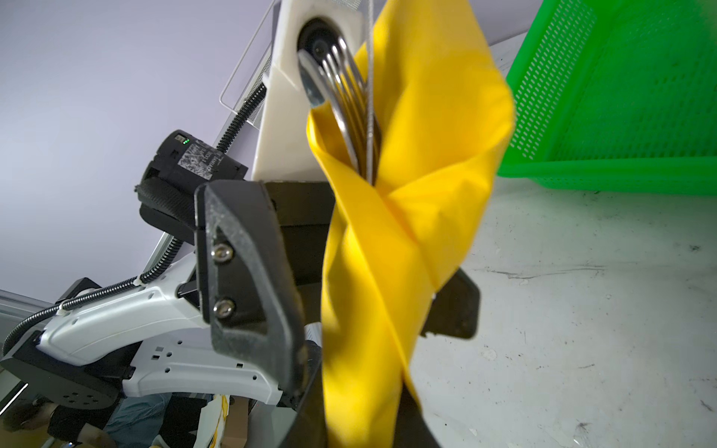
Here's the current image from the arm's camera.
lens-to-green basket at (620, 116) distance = 30.8 centimeters
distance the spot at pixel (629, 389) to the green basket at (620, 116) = 28.6 centimeters
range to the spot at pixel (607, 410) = 21.8 centimeters
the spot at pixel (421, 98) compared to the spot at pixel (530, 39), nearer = The spot at pixel (421, 98)
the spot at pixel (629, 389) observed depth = 21.3 centimeters
